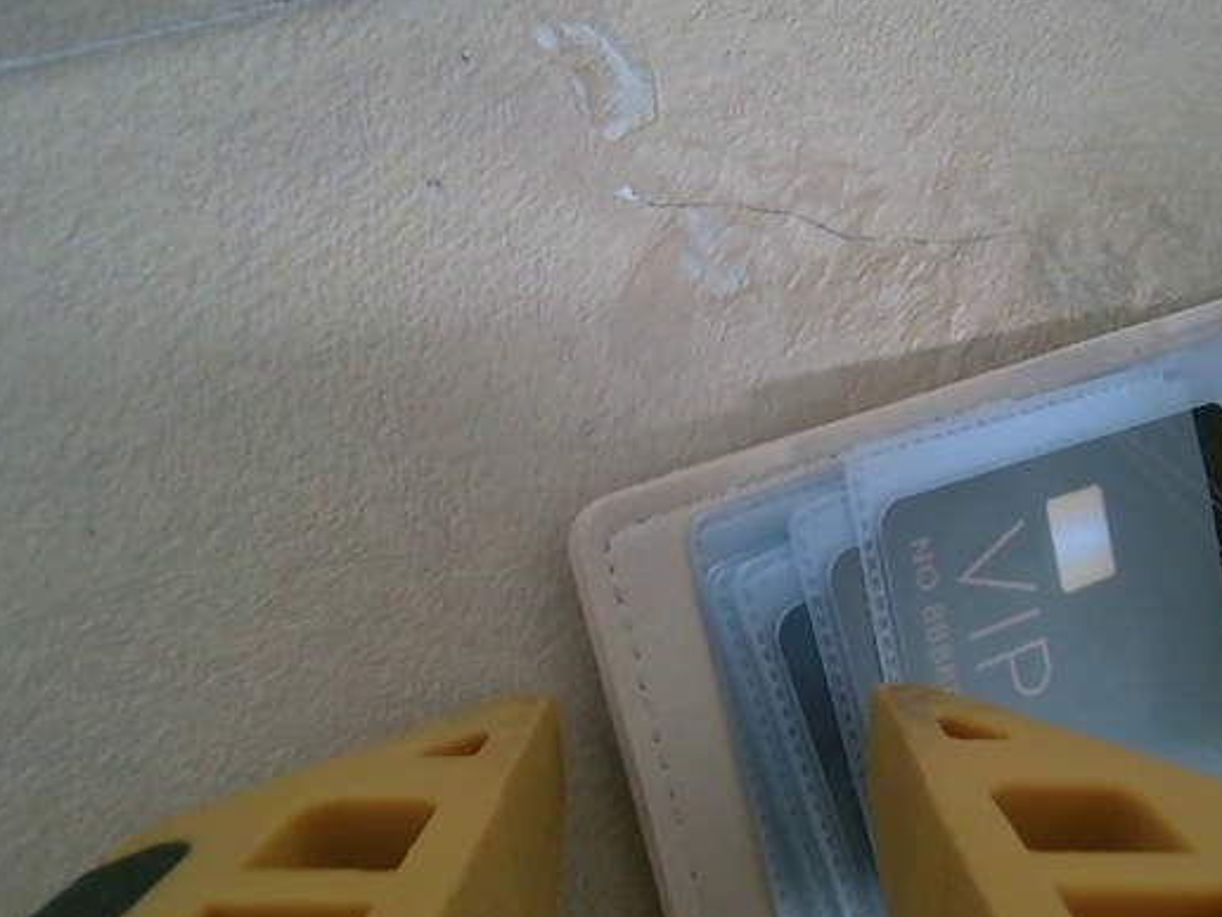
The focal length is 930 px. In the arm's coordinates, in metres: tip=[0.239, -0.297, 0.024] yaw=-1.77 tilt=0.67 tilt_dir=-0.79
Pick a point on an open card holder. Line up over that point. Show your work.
Open card holder: at (626, 610)
Where the gripper would land: (698, 723)
Offset right in the picture ≈ -0.007 m
Offset up in the picture ≈ 0.012 m
Picture right, in the arm's axes = (cos(yaw), sin(yaw)) = (cos(-1.77), sin(-1.77)) = (-0.198, -0.980)
Picture up, in the arm's axes = (-sin(yaw), cos(yaw)) = (0.980, -0.198)
Move = offset right × picture right + offset up × picture up = -0.007 × (-0.198, -0.980) + 0.012 × (0.980, -0.198) = (0.013, 0.004) m
Target = tip + move = (0.239, -0.297) + (0.013, 0.004) = (0.252, -0.293) m
Distance to move = √(0.013² + 0.004²) = 0.014 m
Lined up before moving (within 0.02 m)? 0.014 < 0.02, so yes
